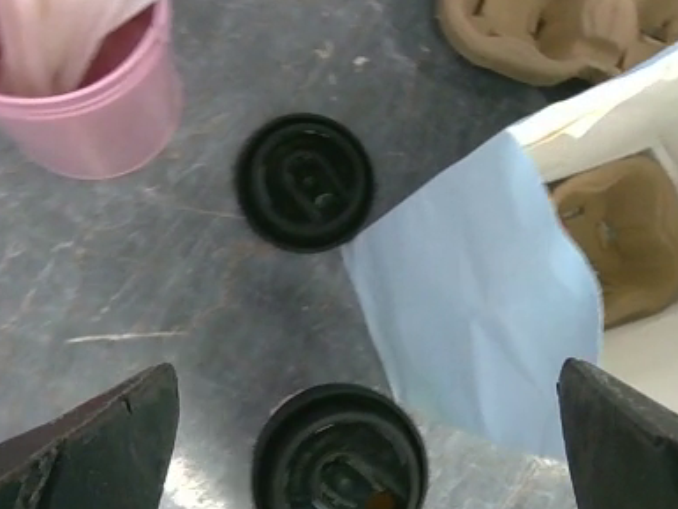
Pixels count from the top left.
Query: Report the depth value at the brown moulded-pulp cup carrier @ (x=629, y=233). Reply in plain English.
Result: Depth: 465 mm.
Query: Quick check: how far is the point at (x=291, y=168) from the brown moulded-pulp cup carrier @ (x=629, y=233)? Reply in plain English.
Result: Around 234 mm.
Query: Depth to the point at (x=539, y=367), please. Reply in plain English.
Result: It's 230 mm away.
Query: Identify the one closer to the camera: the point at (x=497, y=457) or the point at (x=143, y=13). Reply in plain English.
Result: Pretty sure it's the point at (x=143, y=13).
